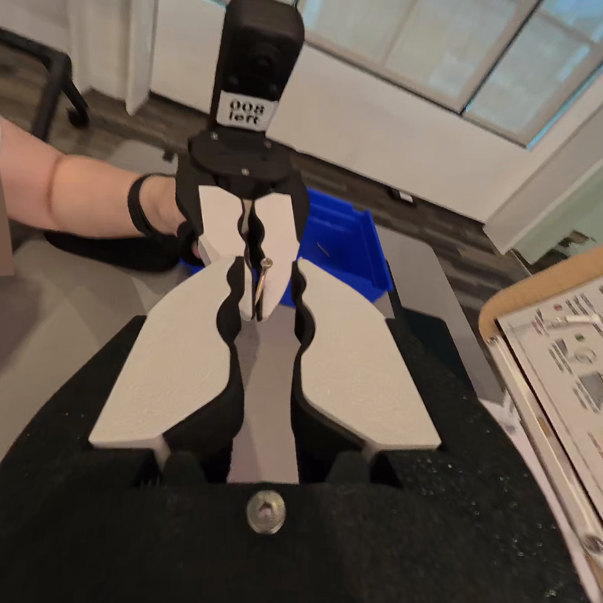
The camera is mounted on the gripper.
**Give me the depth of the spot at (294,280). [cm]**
Depth: 11.7 centimeters.

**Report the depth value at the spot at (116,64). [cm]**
Around 206.8 centimeters.

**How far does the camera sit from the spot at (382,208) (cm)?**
About 282.4 centimeters from the camera.

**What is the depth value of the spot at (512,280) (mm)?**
The camera is 2923 millimeters from the spot at (512,280).

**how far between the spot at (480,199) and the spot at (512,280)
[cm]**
I get 88.2 centimeters.

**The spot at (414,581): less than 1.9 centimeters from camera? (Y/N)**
N

